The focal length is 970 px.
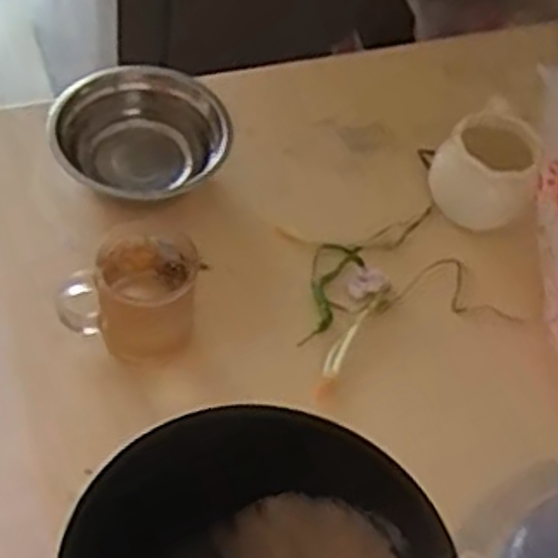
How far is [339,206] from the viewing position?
937mm

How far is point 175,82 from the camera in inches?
37.39

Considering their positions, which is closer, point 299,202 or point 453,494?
point 453,494

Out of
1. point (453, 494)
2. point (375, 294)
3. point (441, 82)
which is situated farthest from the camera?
point (441, 82)

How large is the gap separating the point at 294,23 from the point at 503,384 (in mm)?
1093

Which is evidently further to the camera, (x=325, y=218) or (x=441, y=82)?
(x=441, y=82)

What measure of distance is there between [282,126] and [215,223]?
6.06 inches

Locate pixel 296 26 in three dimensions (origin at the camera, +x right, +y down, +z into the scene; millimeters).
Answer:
(29, -449, 1764)

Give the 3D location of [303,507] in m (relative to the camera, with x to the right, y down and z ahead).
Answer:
(0.017, 0.165, 0.695)

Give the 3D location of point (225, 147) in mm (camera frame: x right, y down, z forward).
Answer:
(-50, -121, 898)

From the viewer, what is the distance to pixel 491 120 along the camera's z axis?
922mm

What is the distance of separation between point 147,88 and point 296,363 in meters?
0.326

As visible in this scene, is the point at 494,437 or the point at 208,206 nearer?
the point at 494,437

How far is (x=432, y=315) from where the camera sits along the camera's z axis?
86.7cm

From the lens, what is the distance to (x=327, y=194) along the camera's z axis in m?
0.943

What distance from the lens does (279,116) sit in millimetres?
999

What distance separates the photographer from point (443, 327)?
86.0 cm

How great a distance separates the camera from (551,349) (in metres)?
0.842

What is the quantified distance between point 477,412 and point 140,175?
405mm

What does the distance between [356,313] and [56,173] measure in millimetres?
343

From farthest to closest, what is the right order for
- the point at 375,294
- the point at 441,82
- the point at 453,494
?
the point at 441,82
the point at 375,294
the point at 453,494

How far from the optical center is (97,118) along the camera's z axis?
0.956m

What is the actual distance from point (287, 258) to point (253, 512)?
0.885 feet
